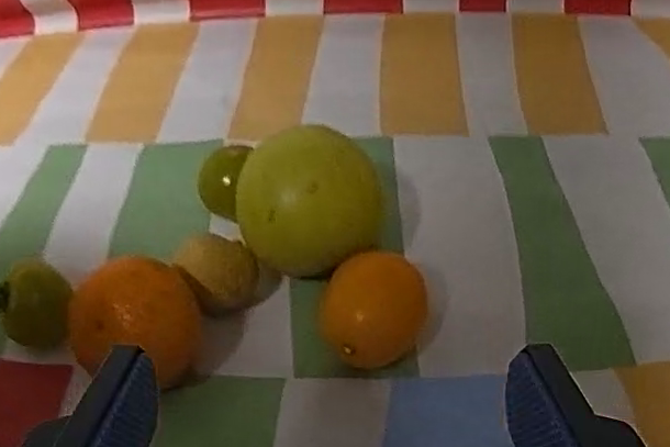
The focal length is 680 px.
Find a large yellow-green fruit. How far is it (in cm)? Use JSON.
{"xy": [306, 187], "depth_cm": 20.4}
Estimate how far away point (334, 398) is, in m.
0.193
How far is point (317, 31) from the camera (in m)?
0.353
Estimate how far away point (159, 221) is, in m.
0.253
